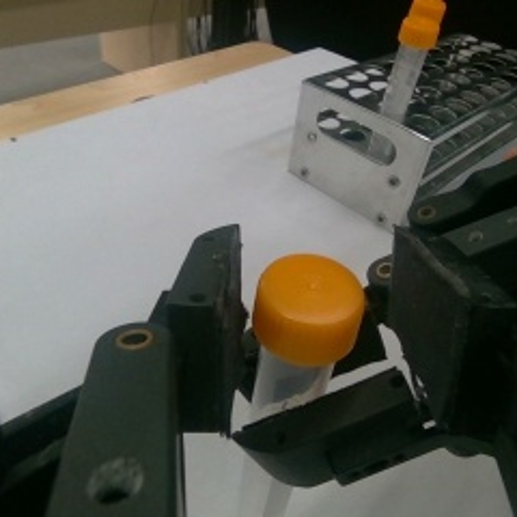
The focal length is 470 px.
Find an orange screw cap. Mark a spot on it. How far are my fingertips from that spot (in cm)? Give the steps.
Where the fingertips would meet: at (310, 266), depth ≈ 11.2 cm
Orange screw cap: at (309, 311), depth ≈ 9.1 cm
Forward = object depth − fingertip depth = 9.1 − 11.2 = -2.1 cm
Right of the fingertips ≈ -0.2 cm
Down from the fingertips ≈ 0.8 cm
Total distance = √(forward² + right² + down²) = √((-2.1)² + (-0.2)² + 0.8²) = 2.3 cm
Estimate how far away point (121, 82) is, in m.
0.50
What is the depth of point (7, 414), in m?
0.20
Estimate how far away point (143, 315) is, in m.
0.25
